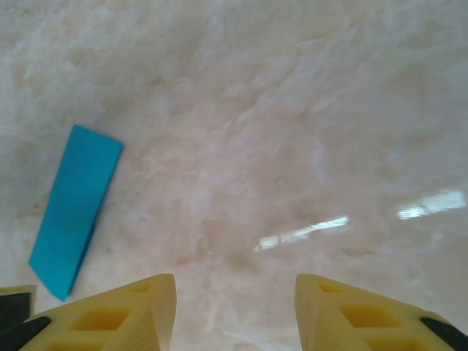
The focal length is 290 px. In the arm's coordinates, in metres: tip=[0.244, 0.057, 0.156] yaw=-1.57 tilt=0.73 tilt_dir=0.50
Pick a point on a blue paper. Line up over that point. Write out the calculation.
Blue paper: at (90, 157)
Going straight down, the gripper lands at: (308, 253)
Offset right in the image ≈ -0.243 m
Offset up in the image ≈ 0.103 m
Image right, in the arm's axes = (cos(yaw), sin(yaw)) = (cos(-1.57), sin(-1.57)) = (0.001, -1.000)
Image up, in the arm's axes = (-sin(yaw), cos(yaw)) = (1.000, 0.001)
Move = offset right * image right + offset up * image up = -0.243 * (0.001, -1.000) + 0.103 * (1.000, 0.001) = (0.103, 0.243) m
Target = tip + move = (0.244, 0.057) + (0.103, 0.243) = (0.347, 0.300) m
Length of the move = sqrt(0.103^2 + 0.243^2) = 0.264 m
Already lined up (within 0.02 m)? 0.264 >= 0.02, so no
